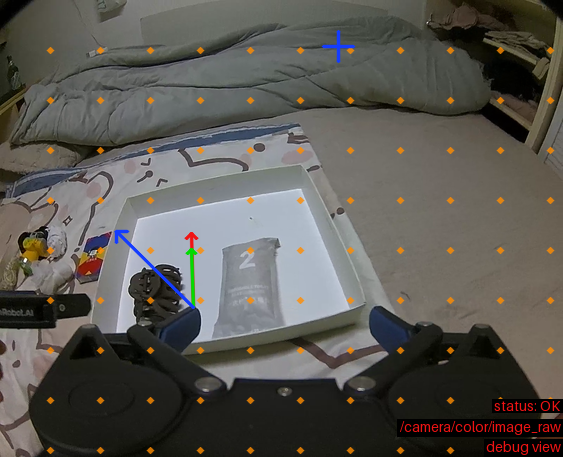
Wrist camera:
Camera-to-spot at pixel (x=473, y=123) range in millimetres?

722

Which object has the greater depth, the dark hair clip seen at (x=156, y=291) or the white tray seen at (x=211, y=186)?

white tray

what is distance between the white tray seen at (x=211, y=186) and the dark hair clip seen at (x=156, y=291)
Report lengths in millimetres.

214

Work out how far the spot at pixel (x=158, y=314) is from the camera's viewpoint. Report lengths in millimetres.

268

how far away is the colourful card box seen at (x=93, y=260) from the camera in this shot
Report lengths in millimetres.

344

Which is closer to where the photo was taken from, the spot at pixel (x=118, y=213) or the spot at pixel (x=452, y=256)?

spot at pixel (x=452, y=256)

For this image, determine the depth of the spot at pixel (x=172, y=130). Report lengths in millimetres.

653

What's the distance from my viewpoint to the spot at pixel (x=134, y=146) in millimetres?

645

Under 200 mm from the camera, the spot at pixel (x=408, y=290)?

no

